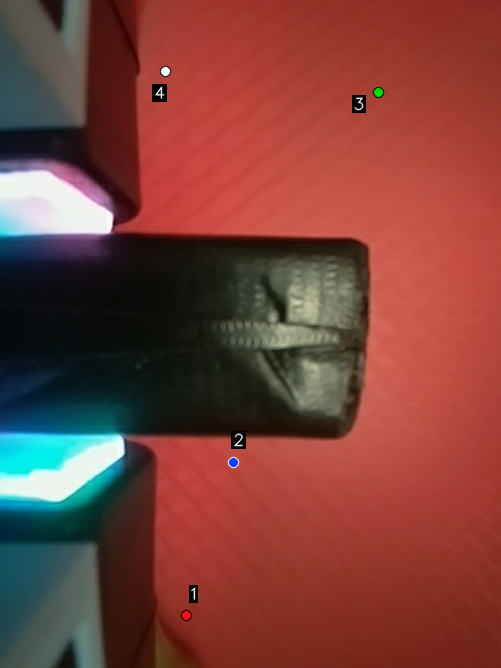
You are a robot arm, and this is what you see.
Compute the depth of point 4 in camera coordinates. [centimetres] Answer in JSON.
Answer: {"estimate_cm": 15.9}
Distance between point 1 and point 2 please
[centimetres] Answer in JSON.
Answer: {"estimate_cm": 6.8}
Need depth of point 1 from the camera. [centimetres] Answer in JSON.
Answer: {"estimate_cm": 17.3}
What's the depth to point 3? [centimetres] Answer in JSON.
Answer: {"estimate_cm": 16.6}
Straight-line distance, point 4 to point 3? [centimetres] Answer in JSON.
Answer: {"estimate_cm": 8.6}
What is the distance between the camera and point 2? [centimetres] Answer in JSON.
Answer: {"estimate_cm": 17.0}
